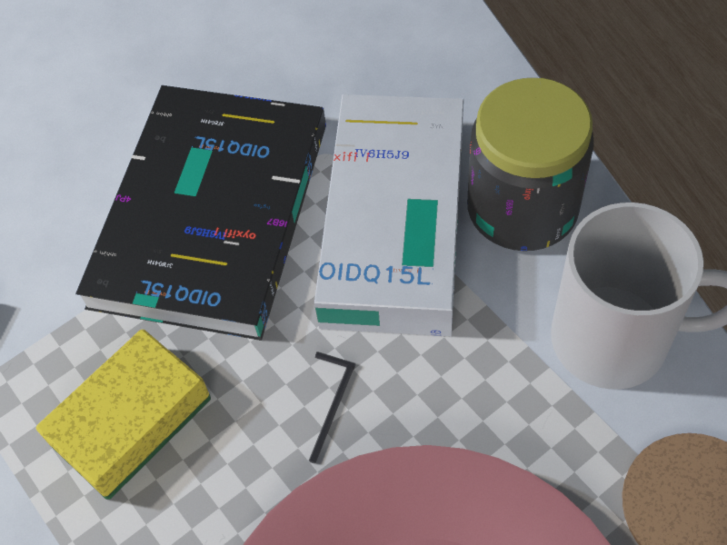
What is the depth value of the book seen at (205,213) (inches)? 29.3
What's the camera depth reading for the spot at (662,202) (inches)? 68.8
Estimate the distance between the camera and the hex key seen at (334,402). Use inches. 26.8
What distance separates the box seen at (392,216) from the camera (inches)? 28.1
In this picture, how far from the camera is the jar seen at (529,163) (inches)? 25.7
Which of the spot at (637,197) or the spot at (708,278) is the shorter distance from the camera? spot at (708,278)
